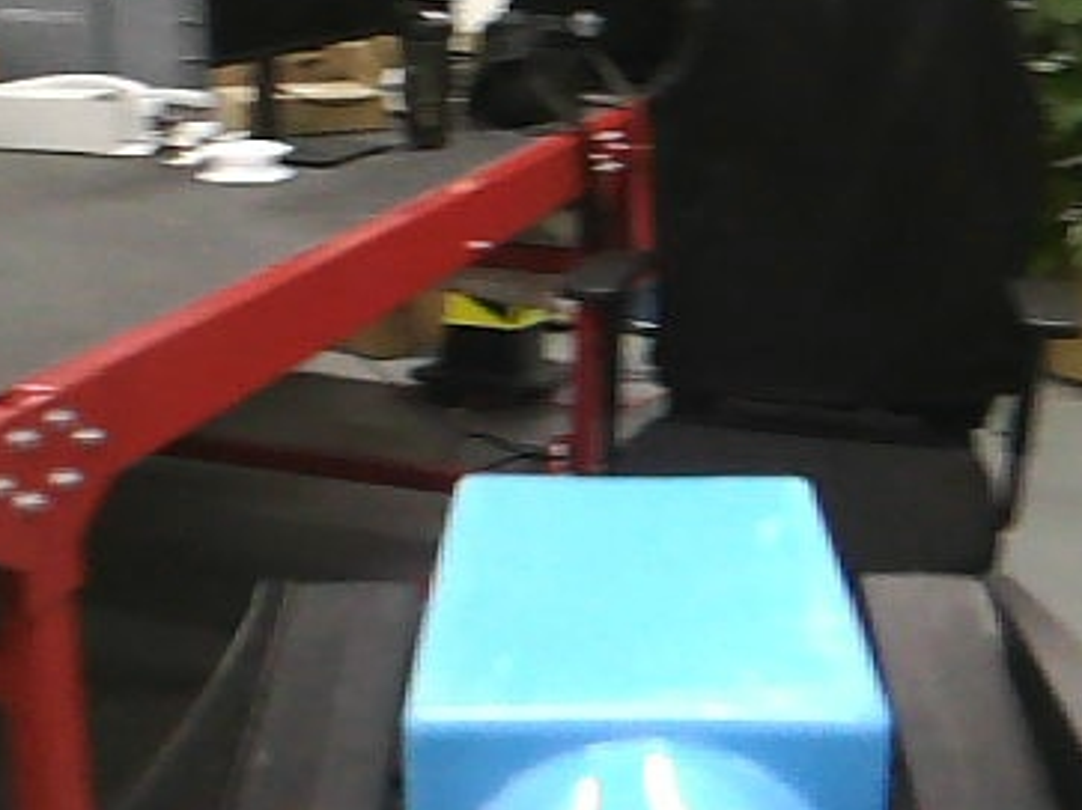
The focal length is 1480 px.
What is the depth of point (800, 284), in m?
2.009
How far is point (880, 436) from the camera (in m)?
2.091
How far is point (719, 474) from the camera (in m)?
2.001
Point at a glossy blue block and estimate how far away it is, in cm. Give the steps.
Position in the image: (648, 716)
Edges: (406, 763), (886, 763)
Size in the image = 886 − 406 = 480 px
True size ≈ 2.9 cm
Distance = focal length × true size ÷ size in the image = 1480 × 2.9 ÷ 480 = 8.9 cm
